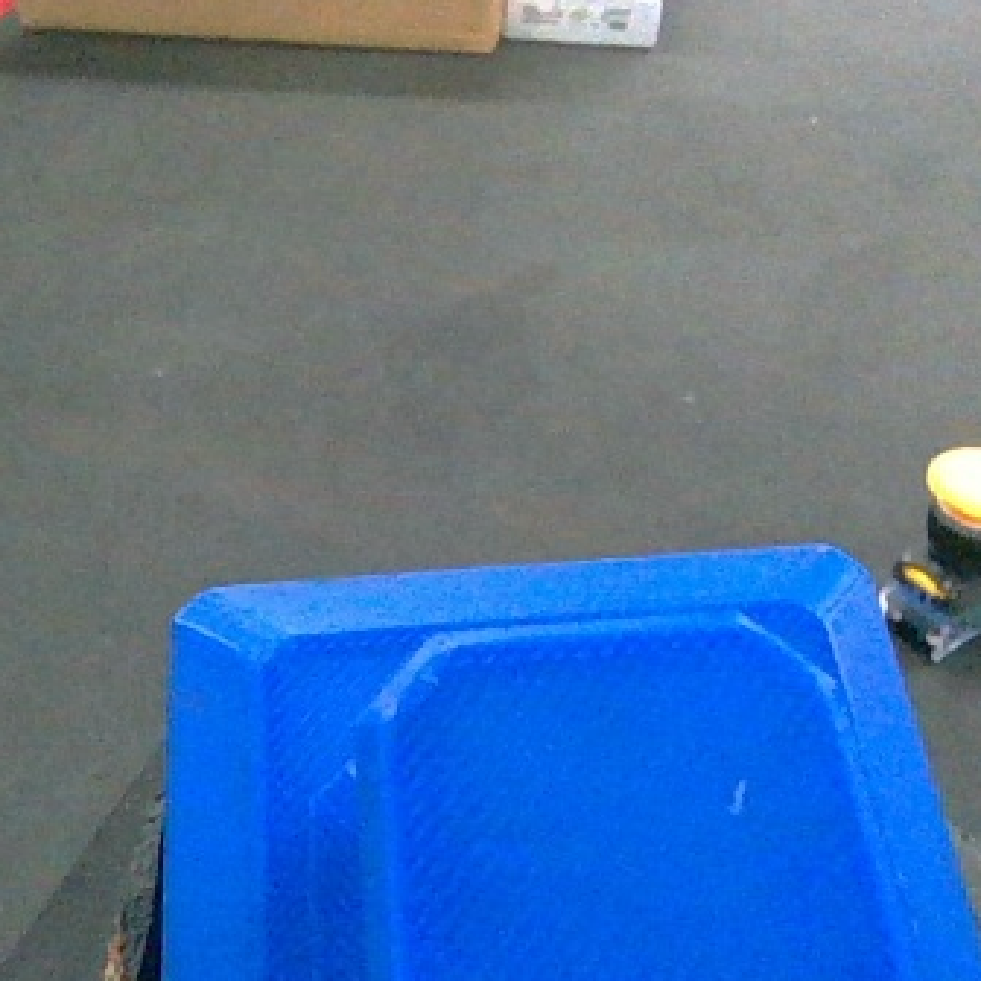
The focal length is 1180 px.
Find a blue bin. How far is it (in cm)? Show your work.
Position in the image: (559, 859)
Edge pixels: (167, 856), (953, 856)
Size in pixels = 953 - 167 = 786 px
Physical size ≈ 4.6 cm
Depth = focal length · physical size / size in pixels = 1180 · 4.6 / 786 = 6.9 cm
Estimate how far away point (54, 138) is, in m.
0.93
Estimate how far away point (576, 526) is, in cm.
53.9
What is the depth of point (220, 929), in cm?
6.6
